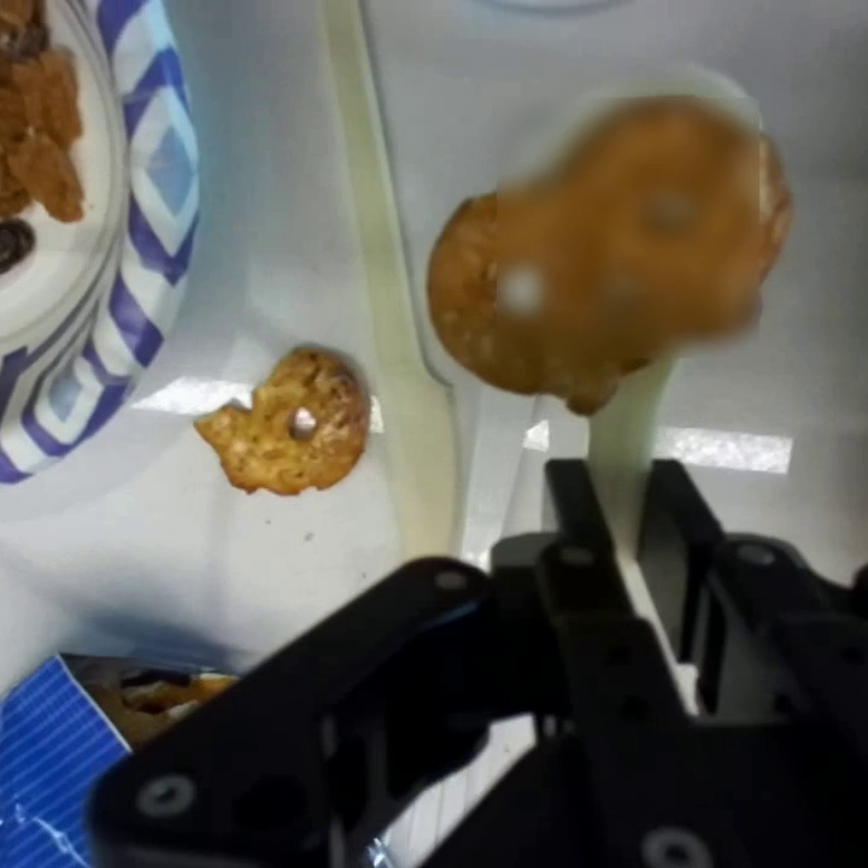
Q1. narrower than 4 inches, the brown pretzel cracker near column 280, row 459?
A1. yep

